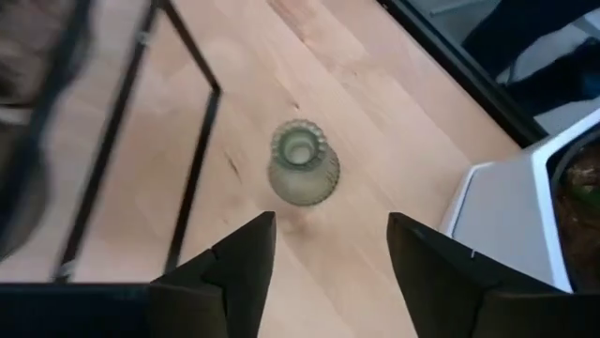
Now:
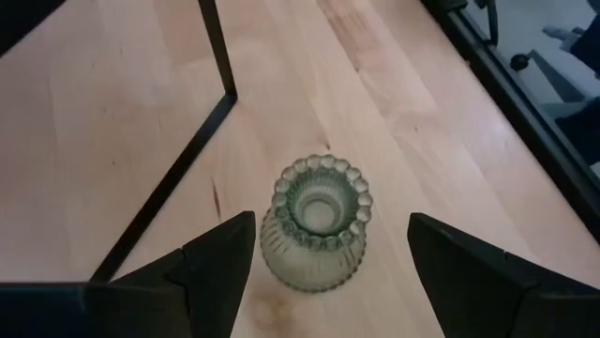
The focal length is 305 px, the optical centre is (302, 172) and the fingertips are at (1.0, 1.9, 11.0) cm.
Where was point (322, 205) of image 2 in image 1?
[300, 148]
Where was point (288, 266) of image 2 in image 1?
[293, 192]
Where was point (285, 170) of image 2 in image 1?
[273, 135]
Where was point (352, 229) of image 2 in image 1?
[319, 156]
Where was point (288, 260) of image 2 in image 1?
[292, 189]
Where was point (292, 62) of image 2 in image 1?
[252, 48]
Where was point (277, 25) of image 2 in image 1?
[232, 20]
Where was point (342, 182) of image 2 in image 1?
[308, 132]
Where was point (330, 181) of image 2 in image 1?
[301, 133]
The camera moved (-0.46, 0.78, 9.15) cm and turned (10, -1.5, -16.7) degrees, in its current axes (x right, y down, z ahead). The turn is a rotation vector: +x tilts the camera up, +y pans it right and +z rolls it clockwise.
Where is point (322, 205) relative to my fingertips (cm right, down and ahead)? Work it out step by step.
Same point in image 1: (300, 148)
Lens distortion: small
Corrected for the turn = (300, 148) rotated by (-10, 1.5, 16.7) degrees = (307, 202)
Shift in x = 307 − 322 = -15 px
Pixels from centre = 307 − 302 = 5 px
Depth = (focal length × move right − pixels from centre × move ahead) ÷ shift = (305 × (-0.46) − 5 × 9.15) ÷ (-15) = (-140.3 − 45.75) ÷ (-15) = -186.05 ÷ (-15) = 12.4 cm
Right of the camera = (x − centre x) × depth ÷ focal length = (322 − 302) × 12.4 ÷ 305 = 0.8 cm
Down from the camera = (y − centre y) × depth ÷ focal length = (205 − 172) × 12.4 ÷ 305 = 1.3 cm
Offset = (right, down, depth) − fingertips = (0.8, 1.3, 12.4) − (1.0, 1.9, 11.0) = (-0.2, -0.6, 1.4) cm
Would closing now pinch that exact spot? no
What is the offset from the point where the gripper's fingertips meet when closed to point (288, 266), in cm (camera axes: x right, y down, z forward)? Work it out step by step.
Same point in image 1: (293, 192)
Lens distortion: small
Corrected for the turn = (293, 192) rotated by (-10, 1.5, 16.7) degrees = (287, 243)
Shift in y = 243 − 266 = -23 px
Pixels from centre = 243 − 172 = 71 px
Depth = (focal length × move down − pixels from centre × move ahead) ÷ shift = (305 × 0.78 − 71 × 9.15) ÷ (-23) = (237.9 − 649.65) ÷ (-23) = -411.75 ÷ (-23) = 17.9 cm
Right of the camera = (x − centre x) × depth ÷ focal length = (288 − 302) × 17.9 ÷ 305 = -0.8 cm
Down from the camera = (y − centre y) × depth ÷ focal length = (266 − 172) × 17.9 ÷ 305 = 5.5 cm
Offset = (right, down, depth) − fingertips = (-0.8, 5.5, 17.9) − (1.0, 1.9, 11.0) = (-1.8, 3.6, 6.9) cm
Would closing now pinch that exact spot? no
